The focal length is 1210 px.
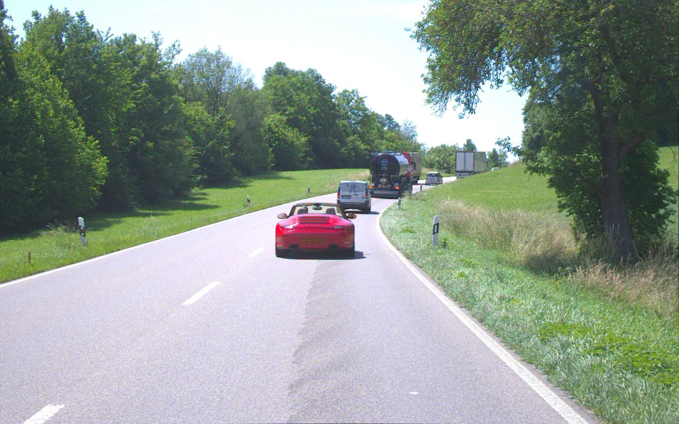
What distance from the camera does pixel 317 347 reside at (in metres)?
11.8

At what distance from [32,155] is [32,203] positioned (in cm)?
352

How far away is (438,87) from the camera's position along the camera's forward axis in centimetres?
3115

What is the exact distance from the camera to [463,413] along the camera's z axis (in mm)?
8470

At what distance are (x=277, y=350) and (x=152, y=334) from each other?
6.66 ft

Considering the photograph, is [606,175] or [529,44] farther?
[606,175]

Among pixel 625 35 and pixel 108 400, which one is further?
pixel 625 35

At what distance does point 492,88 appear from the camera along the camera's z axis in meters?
31.5

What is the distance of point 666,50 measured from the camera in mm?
26217

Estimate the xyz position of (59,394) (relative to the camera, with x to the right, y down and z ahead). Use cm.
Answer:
(-212, 141, 924)

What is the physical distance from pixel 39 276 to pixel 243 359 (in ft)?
38.5

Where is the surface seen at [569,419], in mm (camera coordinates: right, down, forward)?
(1566, 1419, 8161)

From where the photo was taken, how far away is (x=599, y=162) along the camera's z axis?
28902mm

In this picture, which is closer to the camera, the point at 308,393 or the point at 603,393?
the point at 603,393

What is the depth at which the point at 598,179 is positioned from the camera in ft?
94.9

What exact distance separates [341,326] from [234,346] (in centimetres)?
217

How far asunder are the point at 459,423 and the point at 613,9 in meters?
17.2

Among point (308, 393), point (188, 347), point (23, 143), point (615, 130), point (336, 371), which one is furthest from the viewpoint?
point (23, 143)

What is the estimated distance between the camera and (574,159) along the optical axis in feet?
93.2

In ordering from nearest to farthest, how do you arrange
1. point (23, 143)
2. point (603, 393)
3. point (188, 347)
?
point (603, 393) < point (188, 347) < point (23, 143)

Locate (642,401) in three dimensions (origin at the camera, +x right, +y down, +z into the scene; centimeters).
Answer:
(204, 128, 810)

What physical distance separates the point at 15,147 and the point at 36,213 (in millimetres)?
6399

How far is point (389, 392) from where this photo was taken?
9281 millimetres
